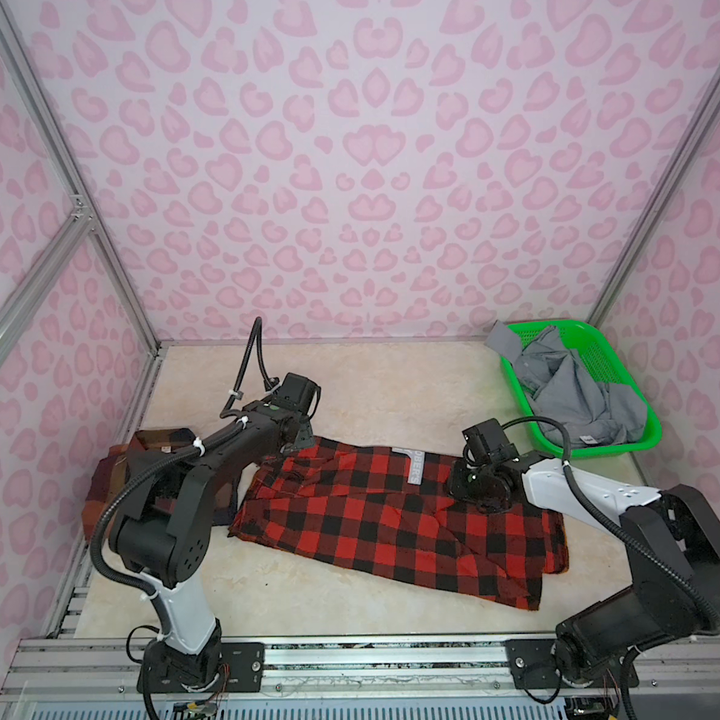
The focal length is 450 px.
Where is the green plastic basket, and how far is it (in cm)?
(578, 336), 113.4 cm
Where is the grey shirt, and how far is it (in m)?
(574, 409), 1.038 m
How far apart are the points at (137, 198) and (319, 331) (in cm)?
53.1
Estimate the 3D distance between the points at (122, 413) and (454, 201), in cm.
93.1
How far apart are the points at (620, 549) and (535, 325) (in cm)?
53.3
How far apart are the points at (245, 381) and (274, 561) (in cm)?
35.5
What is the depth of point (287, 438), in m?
0.708
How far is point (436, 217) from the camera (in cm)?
99.6
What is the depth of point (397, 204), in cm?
98.2
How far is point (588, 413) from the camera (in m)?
1.032
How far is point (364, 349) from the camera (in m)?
1.216
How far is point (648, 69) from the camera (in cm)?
78.7
